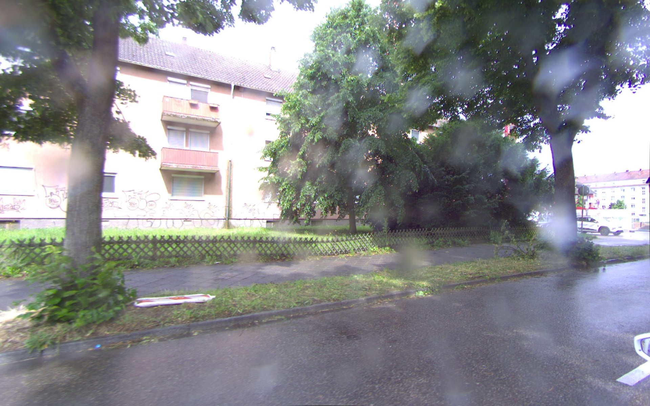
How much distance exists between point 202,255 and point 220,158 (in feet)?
45.5

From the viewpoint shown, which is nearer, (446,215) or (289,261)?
(289,261)

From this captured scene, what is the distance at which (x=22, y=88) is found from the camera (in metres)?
3.74

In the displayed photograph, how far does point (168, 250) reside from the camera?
823 centimetres

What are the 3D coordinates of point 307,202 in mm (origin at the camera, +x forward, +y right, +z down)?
(15540, -952, -130)

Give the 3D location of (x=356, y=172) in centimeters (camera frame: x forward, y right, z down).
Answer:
(1524, 133, -144)

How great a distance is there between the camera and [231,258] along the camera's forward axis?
8.81 metres

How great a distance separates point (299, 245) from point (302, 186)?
18.8 feet

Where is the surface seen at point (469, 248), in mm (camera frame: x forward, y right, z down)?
(12030, 5132, 1494)

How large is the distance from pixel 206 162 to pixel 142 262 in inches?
504

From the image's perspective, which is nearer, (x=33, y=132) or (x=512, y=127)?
(x=33, y=132)

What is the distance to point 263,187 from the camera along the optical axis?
60.3 ft

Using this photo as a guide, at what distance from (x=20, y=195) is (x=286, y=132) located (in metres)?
13.5

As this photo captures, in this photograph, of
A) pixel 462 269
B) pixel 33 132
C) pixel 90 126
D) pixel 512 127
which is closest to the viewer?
pixel 90 126

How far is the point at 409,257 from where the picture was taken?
984cm

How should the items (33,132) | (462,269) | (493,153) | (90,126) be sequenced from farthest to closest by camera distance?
(493,153)
(462,269)
(33,132)
(90,126)

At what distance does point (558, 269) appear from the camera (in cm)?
900

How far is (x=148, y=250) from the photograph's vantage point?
8702 mm

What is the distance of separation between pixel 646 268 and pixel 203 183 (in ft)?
66.7

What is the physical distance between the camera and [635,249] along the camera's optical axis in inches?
489

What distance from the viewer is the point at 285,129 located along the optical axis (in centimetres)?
1586

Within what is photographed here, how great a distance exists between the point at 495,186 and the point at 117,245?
17.7 metres

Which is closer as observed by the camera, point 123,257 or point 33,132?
point 33,132
